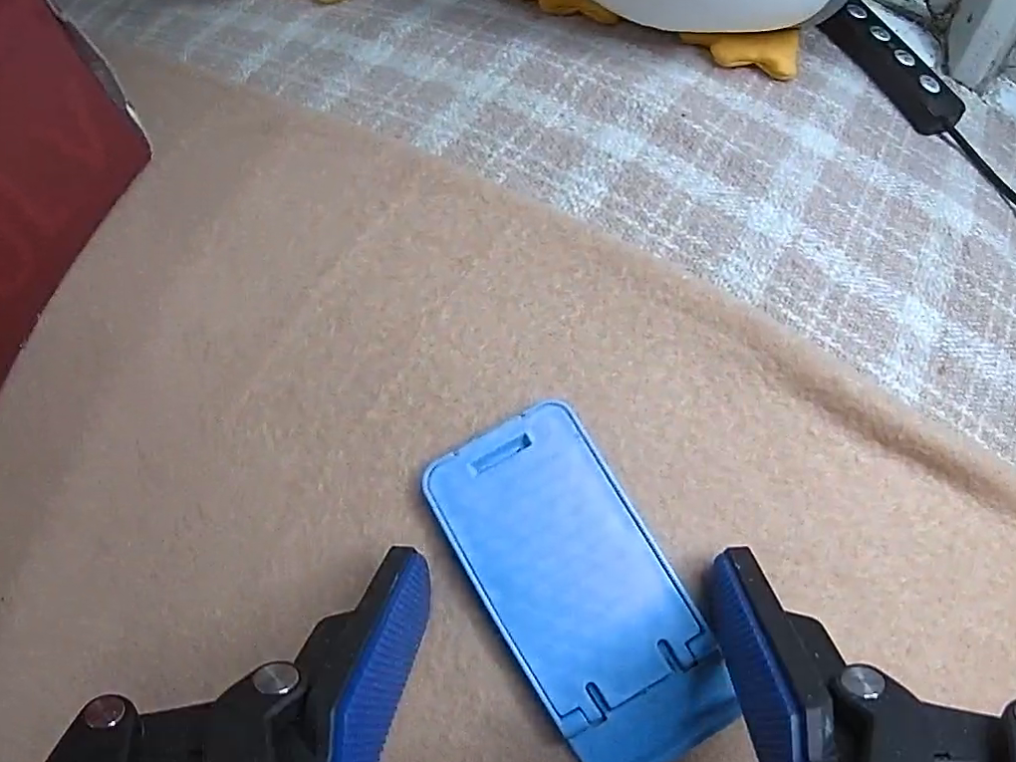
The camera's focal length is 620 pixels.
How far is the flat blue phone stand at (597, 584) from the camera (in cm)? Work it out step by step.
Actual size ~ 3.6 cm
Edges: (503, 641), (658, 548)
Size in the image = sqrt((658 - 503)**2 + (641 - 548)**2) = 181 px
Depth = focal length * actual size / size in the image = 620 * 3.6 / 181 = 12.3 cm
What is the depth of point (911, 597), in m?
0.12
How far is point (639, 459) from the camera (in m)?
0.13
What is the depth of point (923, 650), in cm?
11.5
